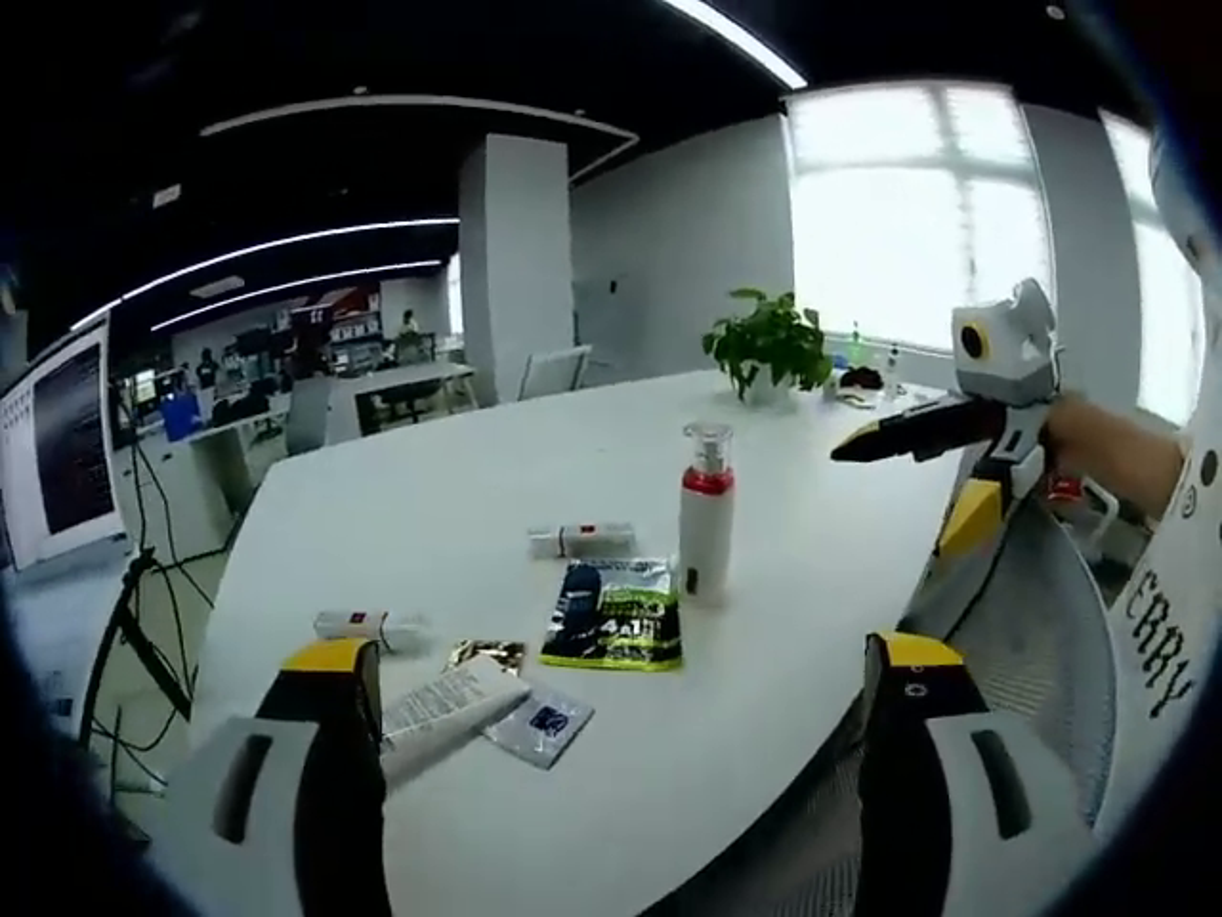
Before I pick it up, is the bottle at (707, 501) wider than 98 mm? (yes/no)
no
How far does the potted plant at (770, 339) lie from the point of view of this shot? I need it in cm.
100.2 cm
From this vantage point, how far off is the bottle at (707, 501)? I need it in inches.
12.5 in
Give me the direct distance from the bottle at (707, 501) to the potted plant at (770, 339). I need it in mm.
839 mm
